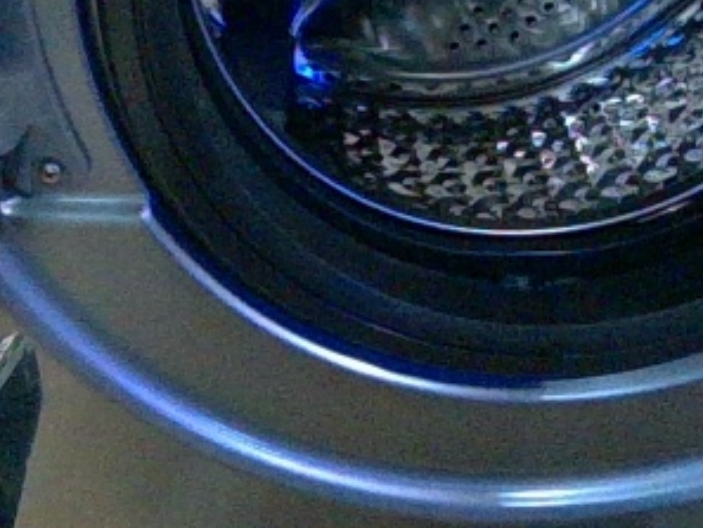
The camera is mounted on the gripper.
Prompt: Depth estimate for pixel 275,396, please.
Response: around 452 mm

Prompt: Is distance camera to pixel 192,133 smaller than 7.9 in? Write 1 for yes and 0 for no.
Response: 0

